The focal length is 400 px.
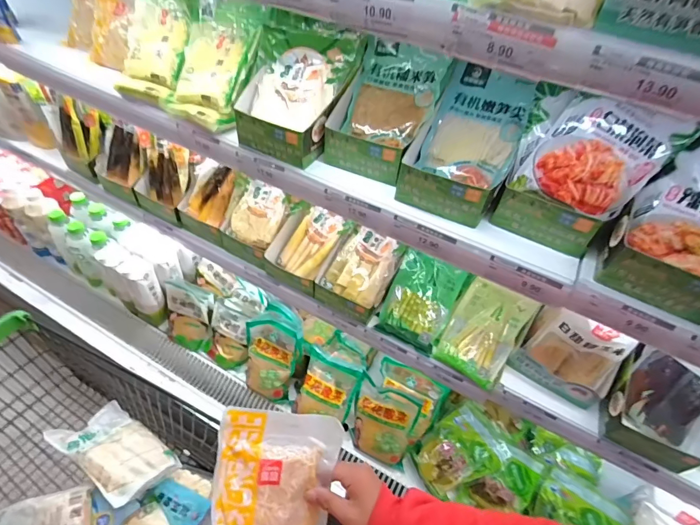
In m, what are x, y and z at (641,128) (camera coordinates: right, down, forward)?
(0.362, -0.166, 0.493)

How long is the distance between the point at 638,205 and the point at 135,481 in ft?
3.411

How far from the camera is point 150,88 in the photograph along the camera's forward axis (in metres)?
0.715

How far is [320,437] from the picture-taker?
1.645ft

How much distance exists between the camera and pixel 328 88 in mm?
650

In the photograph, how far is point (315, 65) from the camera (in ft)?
2.150

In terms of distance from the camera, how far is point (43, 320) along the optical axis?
3.932ft

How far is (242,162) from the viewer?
0.687 meters

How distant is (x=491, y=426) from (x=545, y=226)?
2.057 ft

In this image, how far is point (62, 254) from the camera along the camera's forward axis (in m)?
1.196

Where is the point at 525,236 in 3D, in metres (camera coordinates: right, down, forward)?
(0.259, -0.039, 0.587)

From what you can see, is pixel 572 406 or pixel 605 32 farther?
pixel 572 406

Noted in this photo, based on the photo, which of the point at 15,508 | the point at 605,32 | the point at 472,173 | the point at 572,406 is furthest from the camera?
the point at 15,508

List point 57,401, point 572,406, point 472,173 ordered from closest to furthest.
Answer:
point 472,173 → point 572,406 → point 57,401

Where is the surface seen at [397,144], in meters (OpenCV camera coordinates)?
(0.077, -0.190, 0.637)

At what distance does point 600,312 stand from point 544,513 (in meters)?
0.612

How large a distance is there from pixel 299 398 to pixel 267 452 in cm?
55.1

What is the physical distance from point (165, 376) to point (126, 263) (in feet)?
1.088

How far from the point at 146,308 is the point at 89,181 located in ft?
1.226

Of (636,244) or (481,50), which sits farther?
(636,244)

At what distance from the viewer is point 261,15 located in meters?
0.683

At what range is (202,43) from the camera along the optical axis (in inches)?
28.18
